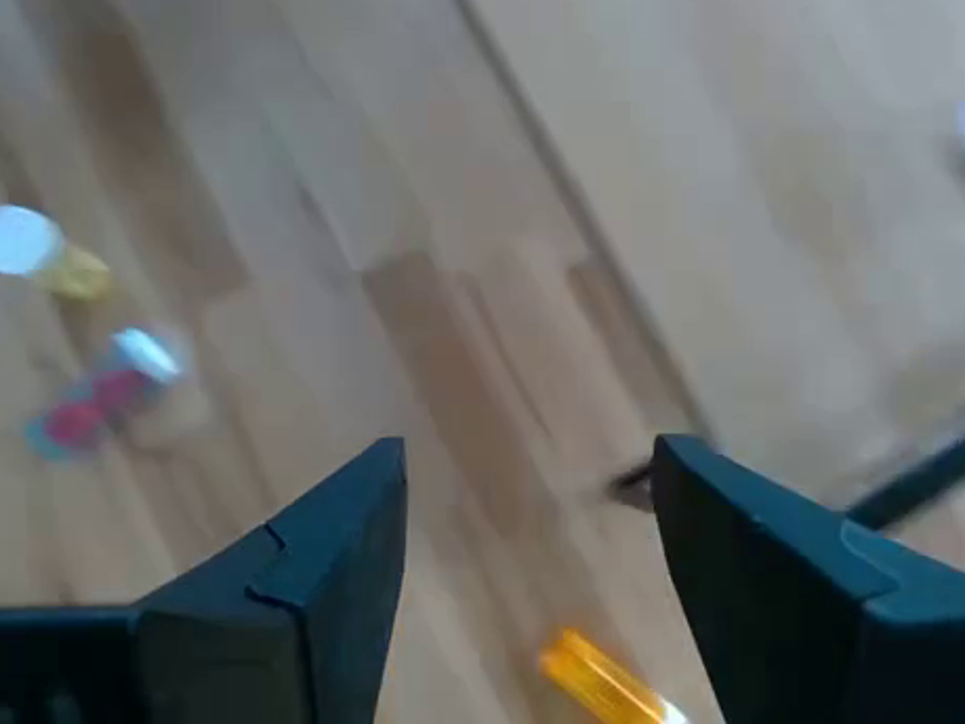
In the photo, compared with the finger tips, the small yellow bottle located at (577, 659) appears lower.
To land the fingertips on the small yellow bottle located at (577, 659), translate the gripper 3.6 centimeters to the right, 19.3 centimeters down and 15.0 centimeters forward.
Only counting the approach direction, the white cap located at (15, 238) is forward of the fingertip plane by 16.0 centimeters.
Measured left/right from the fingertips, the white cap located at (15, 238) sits 18.7 centimeters to the left.
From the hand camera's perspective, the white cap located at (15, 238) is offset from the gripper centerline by 0.3 centimeters up.
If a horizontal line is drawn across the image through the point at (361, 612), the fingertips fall above it.
